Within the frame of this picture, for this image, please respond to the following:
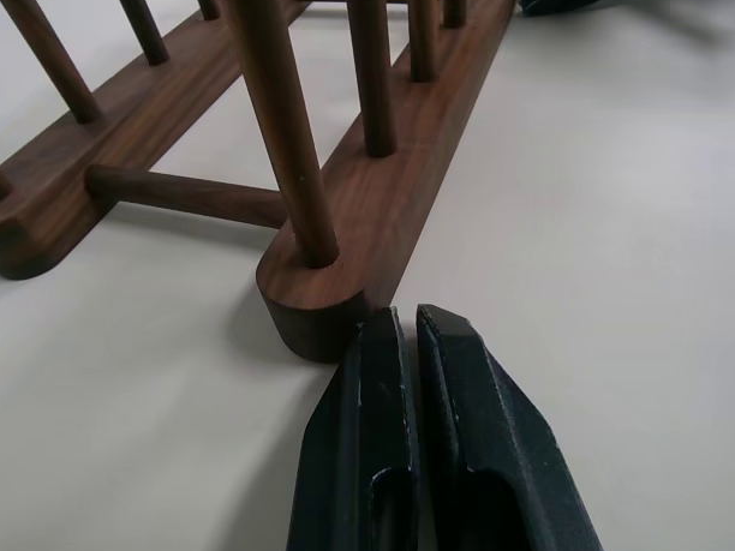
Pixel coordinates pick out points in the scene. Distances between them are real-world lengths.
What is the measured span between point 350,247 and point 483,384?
40 millimetres

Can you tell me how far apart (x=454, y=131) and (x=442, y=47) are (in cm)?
3.4

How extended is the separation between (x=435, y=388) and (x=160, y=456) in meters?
0.06

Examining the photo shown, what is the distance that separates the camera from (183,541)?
0.08 metres

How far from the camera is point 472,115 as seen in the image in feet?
0.53

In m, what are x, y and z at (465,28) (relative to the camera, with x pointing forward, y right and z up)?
(0.161, 0.033, 0.084)

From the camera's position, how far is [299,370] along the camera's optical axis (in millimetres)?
101

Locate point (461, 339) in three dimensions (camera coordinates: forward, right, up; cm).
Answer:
(8.0, 1.6, -1.1)

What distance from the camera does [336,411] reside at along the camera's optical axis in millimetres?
70

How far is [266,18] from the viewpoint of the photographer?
0.206ft

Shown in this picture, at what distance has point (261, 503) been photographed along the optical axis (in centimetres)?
8.3

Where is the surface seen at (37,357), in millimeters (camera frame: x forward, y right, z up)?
(110, -78, -19)

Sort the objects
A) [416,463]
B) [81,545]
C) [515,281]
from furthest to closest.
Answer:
[515,281], [81,545], [416,463]

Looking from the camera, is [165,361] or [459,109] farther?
[459,109]

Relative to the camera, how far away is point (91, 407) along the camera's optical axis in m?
0.10

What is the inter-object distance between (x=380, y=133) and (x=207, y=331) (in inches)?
2.41

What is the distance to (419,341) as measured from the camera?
9.4 cm

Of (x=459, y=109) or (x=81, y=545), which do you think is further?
(x=459, y=109)

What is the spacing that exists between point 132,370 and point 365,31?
0.09 meters

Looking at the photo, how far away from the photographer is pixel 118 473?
0.09 metres

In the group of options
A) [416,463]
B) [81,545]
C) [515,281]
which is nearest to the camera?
[416,463]

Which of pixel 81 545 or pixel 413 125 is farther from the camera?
pixel 413 125

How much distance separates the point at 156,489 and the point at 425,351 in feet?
0.19
